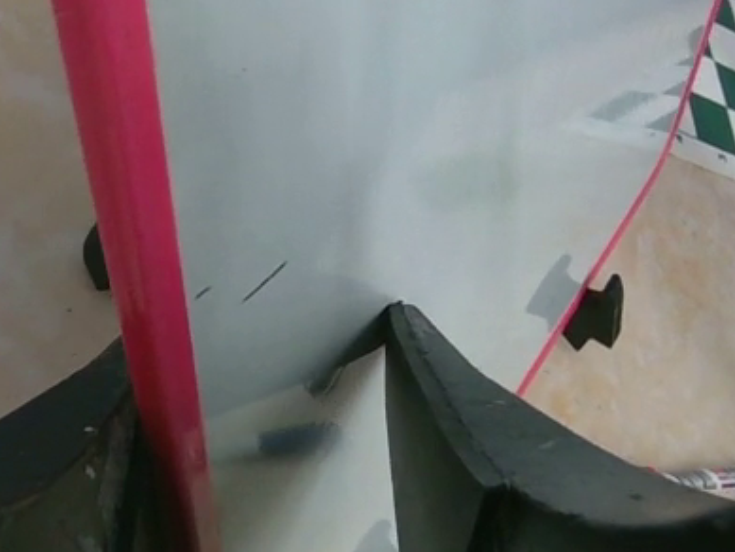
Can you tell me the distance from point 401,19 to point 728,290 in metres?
0.387

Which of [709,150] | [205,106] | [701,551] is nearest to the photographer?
[701,551]

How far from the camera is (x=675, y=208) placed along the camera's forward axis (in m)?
0.455

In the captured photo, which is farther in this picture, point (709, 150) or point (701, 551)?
point (709, 150)

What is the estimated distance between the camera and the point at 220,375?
0.108 metres

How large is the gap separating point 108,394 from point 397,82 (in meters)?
0.061

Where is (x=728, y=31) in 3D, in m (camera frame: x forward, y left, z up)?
(0.570, -0.244, 0.167)

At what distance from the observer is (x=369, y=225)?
0.428 feet

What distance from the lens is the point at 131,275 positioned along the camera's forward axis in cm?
8.7

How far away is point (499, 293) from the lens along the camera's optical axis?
0.201 meters

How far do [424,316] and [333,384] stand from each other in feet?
0.071

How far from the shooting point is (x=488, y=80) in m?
0.151

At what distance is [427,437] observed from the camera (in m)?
0.099

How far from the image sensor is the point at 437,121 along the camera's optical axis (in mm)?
138

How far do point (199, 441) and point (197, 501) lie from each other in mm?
11

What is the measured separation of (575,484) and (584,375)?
0.980 ft

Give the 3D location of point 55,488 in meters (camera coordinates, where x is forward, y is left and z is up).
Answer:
(0.070, 0.027, -0.018)

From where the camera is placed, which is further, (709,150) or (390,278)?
(709,150)

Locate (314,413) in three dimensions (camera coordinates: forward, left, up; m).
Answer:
(0.137, 0.009, -0.023)

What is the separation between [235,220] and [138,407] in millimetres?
25

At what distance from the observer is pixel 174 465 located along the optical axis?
108 millimetres

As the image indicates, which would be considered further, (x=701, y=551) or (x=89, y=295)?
(x=89, y=295)

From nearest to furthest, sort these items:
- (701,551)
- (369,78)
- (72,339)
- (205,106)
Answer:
(701,551), (205,106), (369,78), (72,339)
